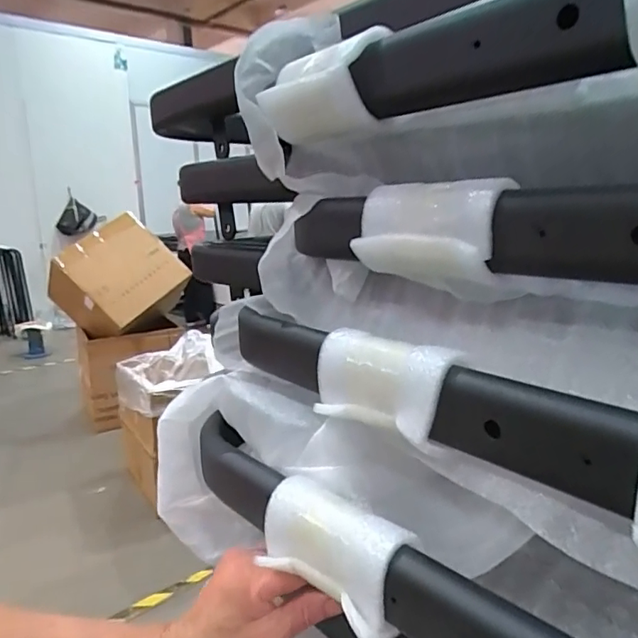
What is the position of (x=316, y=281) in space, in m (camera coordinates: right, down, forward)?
(-0.002, -0.029, 0.410)

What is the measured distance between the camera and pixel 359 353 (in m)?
0.29

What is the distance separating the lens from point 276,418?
1.103 ft

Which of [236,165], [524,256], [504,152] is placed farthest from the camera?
[236,165]

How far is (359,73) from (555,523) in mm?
234

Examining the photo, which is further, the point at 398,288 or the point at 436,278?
the point at 398,288

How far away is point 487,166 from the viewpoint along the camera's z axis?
0.28 meters

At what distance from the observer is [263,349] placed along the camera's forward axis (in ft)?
1.24

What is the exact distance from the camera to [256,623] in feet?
0.98

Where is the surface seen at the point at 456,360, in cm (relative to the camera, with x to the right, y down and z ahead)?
(6.4, 1.9, 24.5)

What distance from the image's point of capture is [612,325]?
0.24 meters

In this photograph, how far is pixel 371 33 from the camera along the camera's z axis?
0.903 feet

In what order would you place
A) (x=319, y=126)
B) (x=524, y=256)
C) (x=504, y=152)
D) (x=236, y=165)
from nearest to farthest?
(x=524, y=256) < (x=504, y=152) < (x=319, y=126) < (x=236, y=165)

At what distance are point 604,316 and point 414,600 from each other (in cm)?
15.5

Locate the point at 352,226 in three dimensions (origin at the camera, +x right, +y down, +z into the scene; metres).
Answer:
(0.020, -0.055, 0.314)

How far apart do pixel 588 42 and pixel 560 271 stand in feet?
0.29

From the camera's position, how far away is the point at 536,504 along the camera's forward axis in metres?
0.22

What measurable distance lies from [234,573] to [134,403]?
91.99 inches

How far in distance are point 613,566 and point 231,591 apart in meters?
0.20

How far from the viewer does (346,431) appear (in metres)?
0.33

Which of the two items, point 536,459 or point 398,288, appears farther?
point 398,288

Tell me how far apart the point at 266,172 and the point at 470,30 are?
215mm

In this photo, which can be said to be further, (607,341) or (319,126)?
(319,126)
